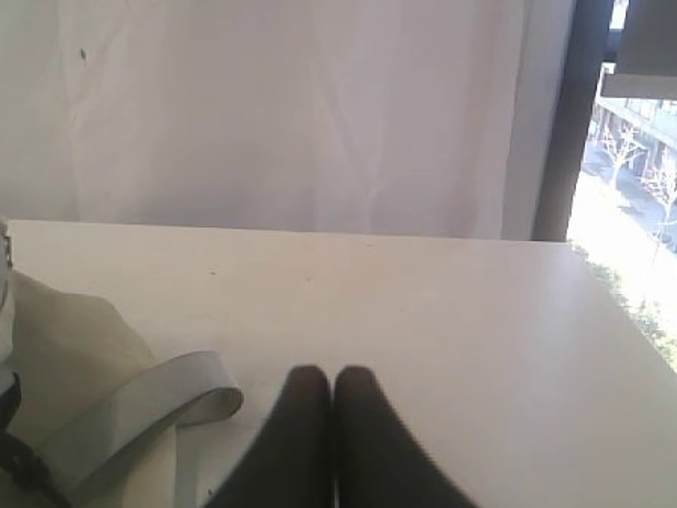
Operator: Can you tell how far the surface at (x=454, y=157) is from the camera?
Robot: 0.801 m
Operator: Which is at a greater distance from the camera, the surface at (x=266, y=344) or the surface at (x=439, y=272)?
Robot: the surface at (x=439, y=272)
Operator: How far does the surface at (x=204, y=440) lie from the point of view of this shot?
Robot: 0.447 m
Operator: Could you check if the surface at (x=389, y=250) is closer to the camera than 0.37 m?
Robot: no
Operator: Camera distance of the surface at (x=499, y=130)?
Robot: 0.794 m
